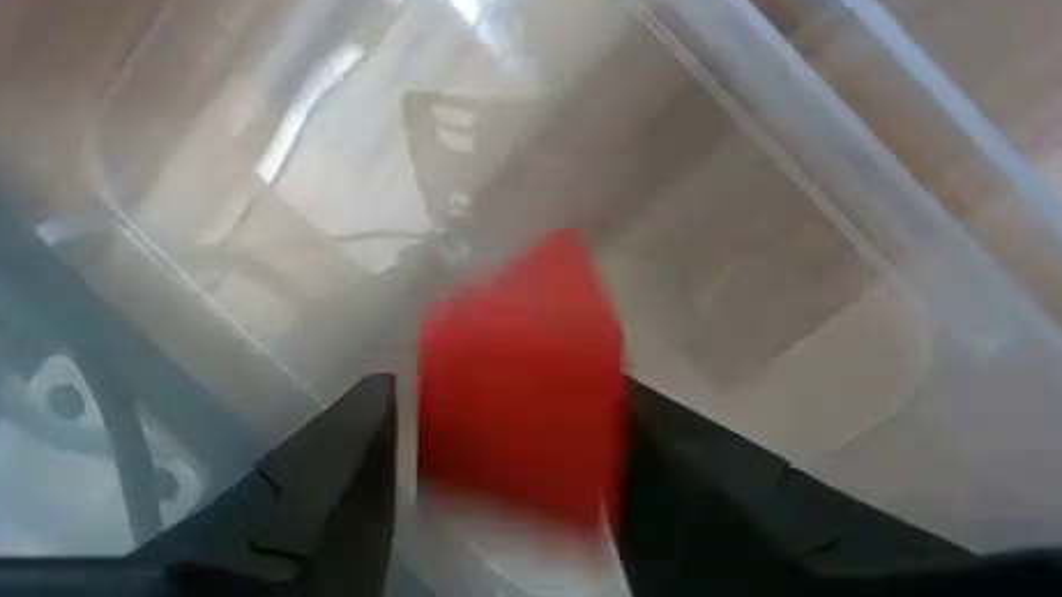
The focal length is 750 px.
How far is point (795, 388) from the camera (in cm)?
16.6
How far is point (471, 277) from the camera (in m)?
0.175
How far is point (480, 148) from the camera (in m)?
0.164
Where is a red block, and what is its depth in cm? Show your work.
Location: (521, 388)
Edges: (420, 383), (623, 383)
Span in the image = 623 - 420 = 203 px
Actual span ≈ 2.5 cm
Depth = focal length × actual span / span in the image = 750 × 2.5 / 203 = 9.2 cm
